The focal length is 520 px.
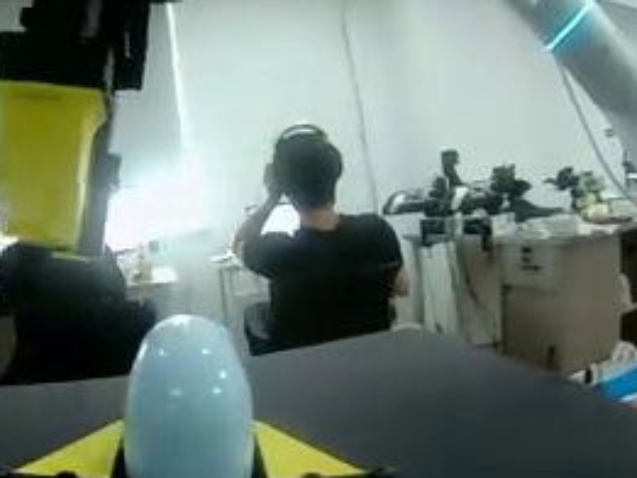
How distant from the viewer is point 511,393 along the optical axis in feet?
1.489

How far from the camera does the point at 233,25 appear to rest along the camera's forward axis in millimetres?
2669

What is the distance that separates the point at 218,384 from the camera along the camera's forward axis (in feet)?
0.309

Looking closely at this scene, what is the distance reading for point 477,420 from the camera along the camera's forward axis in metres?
0.408

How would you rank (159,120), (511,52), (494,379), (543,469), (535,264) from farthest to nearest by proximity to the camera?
1. (511,52)
2. (159,120)
3. (535,264)
4. (494,379)
5. (543,469)

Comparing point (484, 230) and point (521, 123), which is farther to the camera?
point (521, 123)

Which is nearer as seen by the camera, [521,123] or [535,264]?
[535,264]

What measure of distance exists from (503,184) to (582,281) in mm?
555

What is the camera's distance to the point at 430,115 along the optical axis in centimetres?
301.3

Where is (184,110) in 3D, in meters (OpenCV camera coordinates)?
(-0.690, -0.680, 2.582)

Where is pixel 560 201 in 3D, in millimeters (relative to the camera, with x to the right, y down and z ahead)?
(1454, -211, 2810)

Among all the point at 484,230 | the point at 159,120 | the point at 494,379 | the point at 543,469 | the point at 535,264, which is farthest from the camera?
the point at 159,120

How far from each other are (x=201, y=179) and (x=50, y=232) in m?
2.579

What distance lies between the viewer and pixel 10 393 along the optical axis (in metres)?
0.543

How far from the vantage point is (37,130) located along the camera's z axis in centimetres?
9.9

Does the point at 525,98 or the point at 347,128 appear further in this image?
the point at 525,98

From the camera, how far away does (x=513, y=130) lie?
3174 millimetres

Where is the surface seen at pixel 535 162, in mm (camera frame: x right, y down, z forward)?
(1488, -494, 3225)

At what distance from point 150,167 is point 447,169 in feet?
4.833

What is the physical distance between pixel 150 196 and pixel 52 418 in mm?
2121

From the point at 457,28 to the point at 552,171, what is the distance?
1.138 metres

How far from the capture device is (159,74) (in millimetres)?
2535

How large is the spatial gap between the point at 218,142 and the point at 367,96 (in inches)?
36.35
